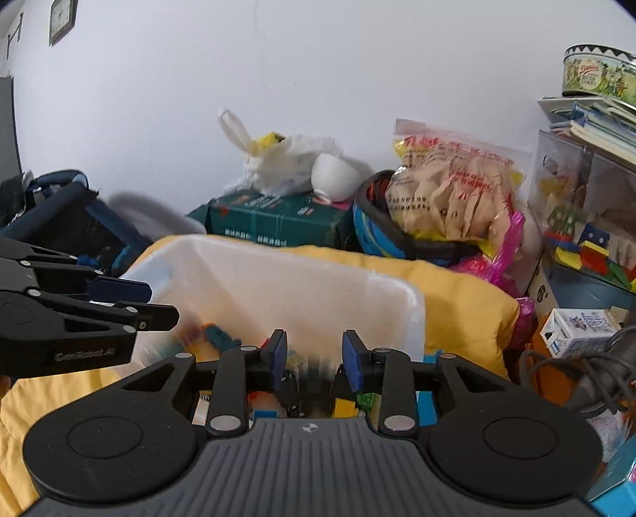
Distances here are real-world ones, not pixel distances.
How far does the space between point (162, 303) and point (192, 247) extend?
0.242ft

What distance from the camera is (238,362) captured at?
0.089 metres

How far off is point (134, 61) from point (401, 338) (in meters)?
0.991

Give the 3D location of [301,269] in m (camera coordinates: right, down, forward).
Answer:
(-0.013, 0.001, 0.291)

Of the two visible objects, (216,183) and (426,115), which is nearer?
(426,115)

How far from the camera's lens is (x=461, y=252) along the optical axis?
1.387ft

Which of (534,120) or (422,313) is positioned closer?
(422,313)

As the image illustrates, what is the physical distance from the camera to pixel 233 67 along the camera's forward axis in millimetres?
562

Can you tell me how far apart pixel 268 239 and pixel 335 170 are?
0.174 metres

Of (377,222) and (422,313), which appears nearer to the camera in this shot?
(422,313)

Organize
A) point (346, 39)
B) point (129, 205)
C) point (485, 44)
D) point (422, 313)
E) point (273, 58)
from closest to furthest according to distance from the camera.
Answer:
point (422, 313)
point (485, 44)
point (346, 39)
point (273, 58)
point (129, 205)

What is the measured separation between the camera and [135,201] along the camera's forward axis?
36.08 inches

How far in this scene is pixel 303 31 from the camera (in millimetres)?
473

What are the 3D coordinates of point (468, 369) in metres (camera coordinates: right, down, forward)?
(0.049, 0.032, 0.081)

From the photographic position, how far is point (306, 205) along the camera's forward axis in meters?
0.543

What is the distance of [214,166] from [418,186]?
548mm

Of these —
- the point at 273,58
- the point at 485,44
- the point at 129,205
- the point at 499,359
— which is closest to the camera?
the point at 499,359

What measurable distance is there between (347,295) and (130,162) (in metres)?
0.930

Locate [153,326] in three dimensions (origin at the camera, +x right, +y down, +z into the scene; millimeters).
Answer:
(-102, 37, 164)

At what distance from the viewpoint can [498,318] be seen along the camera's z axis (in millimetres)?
261

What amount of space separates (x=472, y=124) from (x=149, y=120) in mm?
852

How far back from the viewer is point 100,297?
0.162 m

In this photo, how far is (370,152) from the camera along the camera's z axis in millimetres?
579
